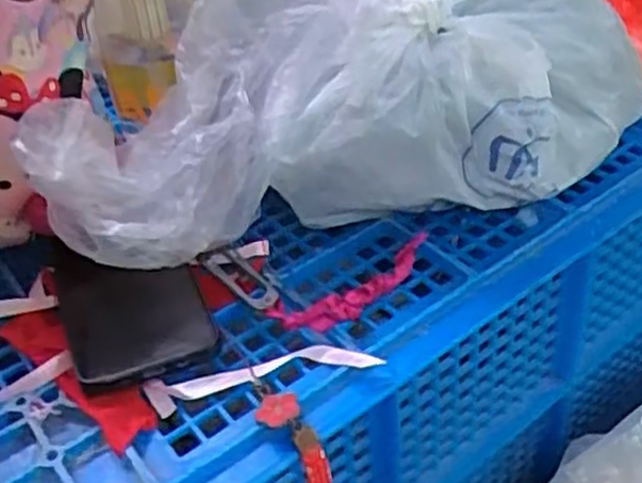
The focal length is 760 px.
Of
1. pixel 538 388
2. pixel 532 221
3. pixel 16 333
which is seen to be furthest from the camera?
pixel 538 388

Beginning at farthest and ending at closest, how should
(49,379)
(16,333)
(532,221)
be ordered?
(532,221), (16,333), (49,379)

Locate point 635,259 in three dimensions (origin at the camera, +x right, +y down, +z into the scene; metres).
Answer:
(0.242, 0.014, 0.581)

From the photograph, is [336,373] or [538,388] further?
[538,388]

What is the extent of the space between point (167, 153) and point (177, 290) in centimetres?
9.8

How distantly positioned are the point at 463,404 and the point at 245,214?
0.632 ft

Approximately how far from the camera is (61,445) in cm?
38.9

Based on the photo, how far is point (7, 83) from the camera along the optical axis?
432 mm

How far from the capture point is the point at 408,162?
17.80 inches

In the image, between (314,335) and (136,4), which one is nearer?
(314,335)

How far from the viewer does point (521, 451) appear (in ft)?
2.018

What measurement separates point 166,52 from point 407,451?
32.8 cm

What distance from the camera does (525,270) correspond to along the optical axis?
1.540ft

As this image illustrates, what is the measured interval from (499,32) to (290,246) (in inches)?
7.68

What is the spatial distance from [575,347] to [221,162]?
0.995ft

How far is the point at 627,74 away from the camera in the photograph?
0.486m

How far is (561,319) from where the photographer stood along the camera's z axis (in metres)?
0.537

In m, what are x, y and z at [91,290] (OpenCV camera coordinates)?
(-0.153, 0.032, 0.507)

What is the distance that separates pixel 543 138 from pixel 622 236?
0.462 feet

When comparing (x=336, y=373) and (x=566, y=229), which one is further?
(x=566, y=229)

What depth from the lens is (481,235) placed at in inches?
19.68

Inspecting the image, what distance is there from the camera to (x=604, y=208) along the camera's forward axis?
51.0 centimetres

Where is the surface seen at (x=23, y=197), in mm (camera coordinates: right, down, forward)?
(-182, -27, 468)
